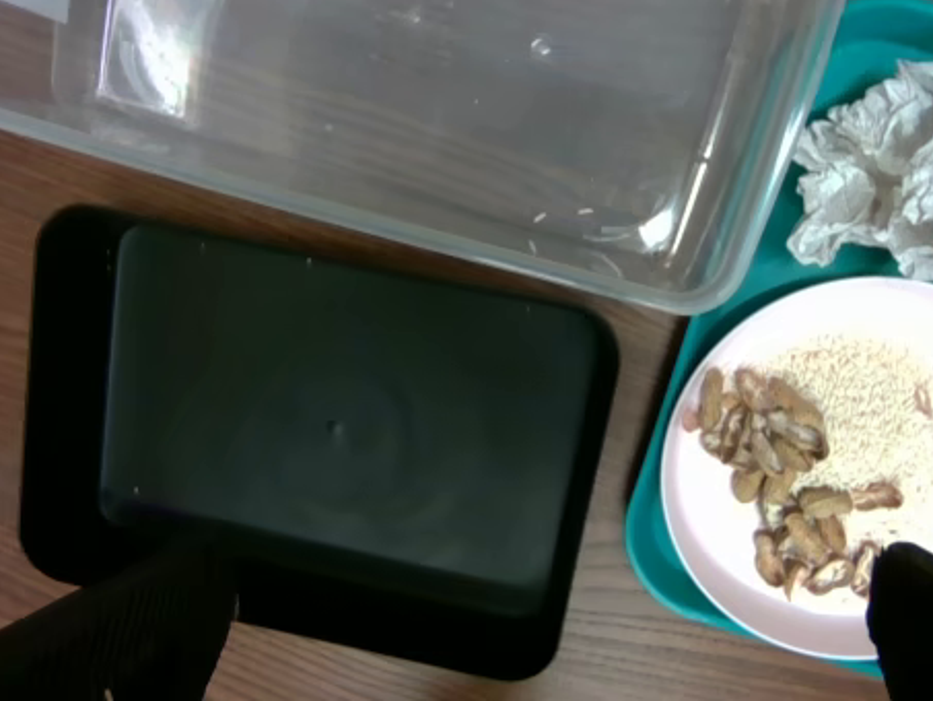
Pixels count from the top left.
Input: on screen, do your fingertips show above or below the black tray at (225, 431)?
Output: In the photo, the fingertips are below the black tray at (225, 431).
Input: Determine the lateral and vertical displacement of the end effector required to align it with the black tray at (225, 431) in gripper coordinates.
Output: Move the gripper 0.173 metres to the left and 0.129 metres down.
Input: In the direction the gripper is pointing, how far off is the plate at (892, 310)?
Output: Looks like 0.207 metres.
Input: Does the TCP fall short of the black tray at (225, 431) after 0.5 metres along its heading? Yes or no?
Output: No
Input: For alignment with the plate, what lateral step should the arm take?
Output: Estimate: 0.155 metres to the right.
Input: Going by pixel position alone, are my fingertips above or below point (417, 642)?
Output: In the image, the fingertips are above point (417, 642).
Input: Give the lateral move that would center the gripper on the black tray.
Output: Approximately 0.173 metres to the left.
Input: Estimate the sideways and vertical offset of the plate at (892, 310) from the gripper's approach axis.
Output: The in-plane displacement from the gripper axis to the plate at (892, 310) amounts to 0.155 metres to the right and 0.053 metres down.
